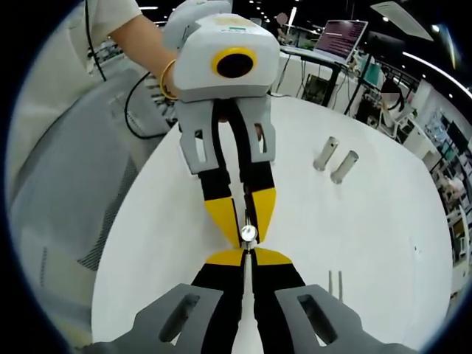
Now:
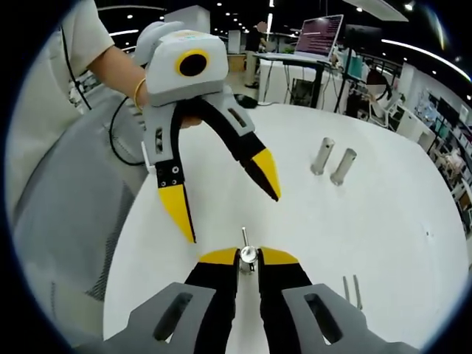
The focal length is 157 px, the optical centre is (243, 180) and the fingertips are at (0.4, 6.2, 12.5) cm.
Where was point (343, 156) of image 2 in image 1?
[346, 157]
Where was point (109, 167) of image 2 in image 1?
[116, 136]
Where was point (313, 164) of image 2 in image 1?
[316, 160]
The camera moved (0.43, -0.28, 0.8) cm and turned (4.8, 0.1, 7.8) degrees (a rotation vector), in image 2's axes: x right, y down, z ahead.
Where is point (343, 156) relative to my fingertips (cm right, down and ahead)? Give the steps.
Match in image 1: (346, 157)
Lens distortion: too large to triangulate
Depth by eye ≈ 20.5 cm
Right of the camera ≈ 15.5 cm
Down from the camera ≈ -3.6 cm
Offset = (right, down, depth) - fingertips = (15.5, -3.6, 20.5) - (0.4, 6.2, 12.5) = (15.1, -9.8, 8.0) cm
Between the fingers? no
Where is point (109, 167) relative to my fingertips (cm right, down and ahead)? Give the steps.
Match in image 1: (116, 136)
Lens distortion: too large to triangulate
Depth by eye ≈ 19.7 cm
Right of the camera ≈ -23.3 cm
Down from the camera ≈ -2.3 cm
Offset = (right, down, depth) - fingertips = (-23.3, -2.3, 19.7) - (0.4, 6.2, 12.5) = (-23.7, -8.5, 7.2) cm
Between the fingers? no
